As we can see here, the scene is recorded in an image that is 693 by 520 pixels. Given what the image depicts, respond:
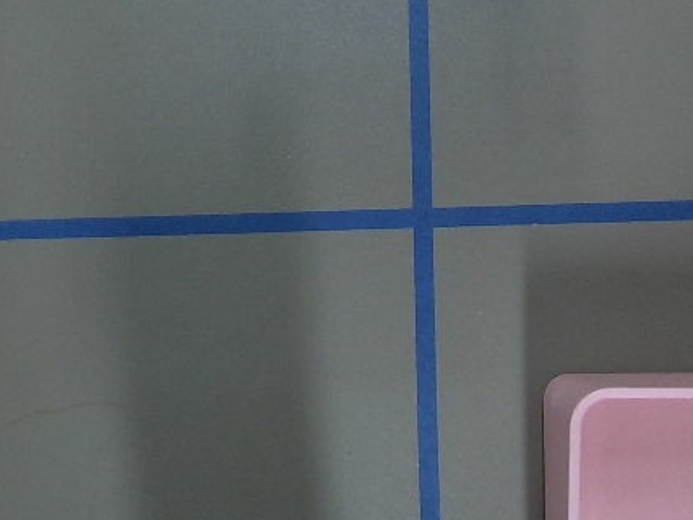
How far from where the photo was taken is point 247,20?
38.6 cm

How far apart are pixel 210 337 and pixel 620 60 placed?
25.0 cm

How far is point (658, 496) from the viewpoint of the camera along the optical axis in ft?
1.19

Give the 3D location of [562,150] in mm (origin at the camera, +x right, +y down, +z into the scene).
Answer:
(109, -55, 373)

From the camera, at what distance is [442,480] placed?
0.38 m

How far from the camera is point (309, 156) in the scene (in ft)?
1.26

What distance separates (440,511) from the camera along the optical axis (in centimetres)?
37.6

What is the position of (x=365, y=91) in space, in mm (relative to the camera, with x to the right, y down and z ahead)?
(10, -86, 381)

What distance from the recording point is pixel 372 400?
37.9cm

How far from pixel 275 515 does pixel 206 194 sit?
0.17 m

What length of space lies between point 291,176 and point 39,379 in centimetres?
16.5

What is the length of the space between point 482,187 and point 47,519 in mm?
278

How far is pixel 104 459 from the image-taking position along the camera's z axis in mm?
390

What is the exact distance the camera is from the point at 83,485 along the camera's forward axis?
1.281 ft

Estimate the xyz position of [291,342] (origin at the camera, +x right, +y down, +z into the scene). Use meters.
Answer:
(-0.028, 0.042, 0.383)

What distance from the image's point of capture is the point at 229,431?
1.263ft

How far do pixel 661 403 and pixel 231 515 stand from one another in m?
0.22
